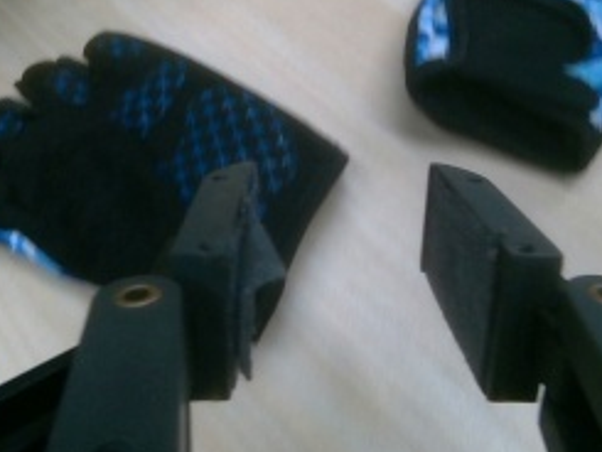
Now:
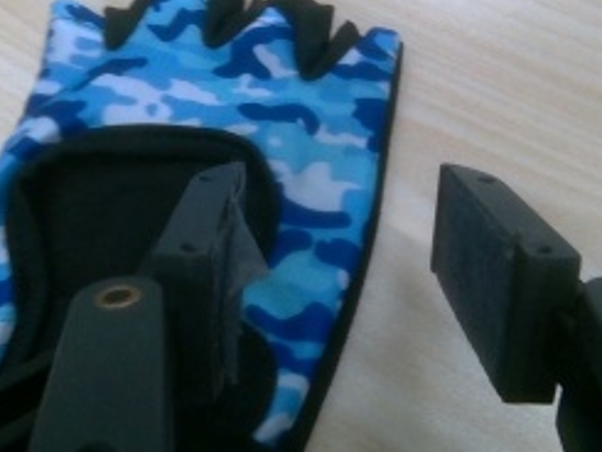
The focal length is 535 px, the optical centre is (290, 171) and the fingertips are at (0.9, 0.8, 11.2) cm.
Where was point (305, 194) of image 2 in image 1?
out of view
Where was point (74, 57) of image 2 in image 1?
out of view
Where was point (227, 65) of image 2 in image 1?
out of view
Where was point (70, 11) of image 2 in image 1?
out of view
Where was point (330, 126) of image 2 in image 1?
out of view
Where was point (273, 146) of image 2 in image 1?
[594, 10]
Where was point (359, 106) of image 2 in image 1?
out of view
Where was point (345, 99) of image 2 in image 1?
out of view
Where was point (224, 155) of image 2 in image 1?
[564, 12]
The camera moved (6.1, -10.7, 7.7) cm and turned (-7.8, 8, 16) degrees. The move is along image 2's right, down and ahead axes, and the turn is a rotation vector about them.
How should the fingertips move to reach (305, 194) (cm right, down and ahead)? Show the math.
Match in image 1: out of view, so can't triangulate
Estimated depth ≈ 11.6 cm
Right of the camera = (x - centre x) * depth / focal length = (305 - 290) * 11.6 / 535 = 0.3 cm
Down from the camera = (y - centre y) * depth / focal length = (194 - 171) * 11.6 / 535 = 0.5 cm
From the fingertips = (right, down, depth) - fingertips = (0.3, 0.5, 11.6) - (0.9, 0.8, 11.2) = (-0.6, -0.3, 0.4) cm
Between the fingers? yes
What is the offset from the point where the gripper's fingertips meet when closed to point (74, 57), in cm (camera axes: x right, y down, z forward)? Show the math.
Match in image 1: out of view, so can't triangulate
Estimated depth ≈ 13.0 cm
Right of the camera = (x - centre x) * depth / focal length = (74 - 290) * 13.0 / 535 = -5.2 cm
Down from the camera = (y - centre y) * depth / focal length = (57 - 171) * 13.0 / 535 = -2.8 cm
From the fingertips = (right, down, depth) - fingertips = (-5.2, -2.8, 13.0) - (0.9, 0.8, 11.2) = (-6.1, -3.6, 1.8) cm
Between the fingers? no
